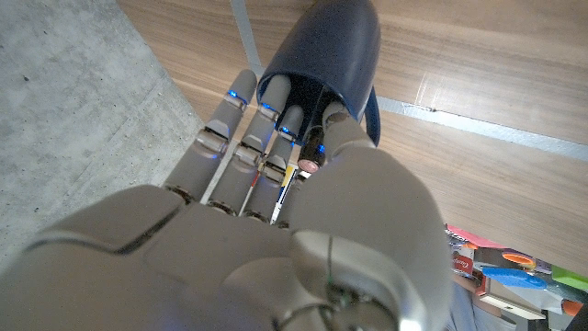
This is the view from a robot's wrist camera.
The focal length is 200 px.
What's the distance from my viewpoint to pixel [332, 53]? Seen from the camera, pixel [332, 53] lies at a depth of 13.2 cm.
Give the depth of pixel [109, 43] relative to the camera. Pixel [109, 43] has a depth from the camera of 31.5 cm.
What is the distance between pixel [53, 197] and pixel [137, 38], measured point to point? The actual distance between pixel [53, 197] and pixel [137, 38] is close to 26.7 cm.
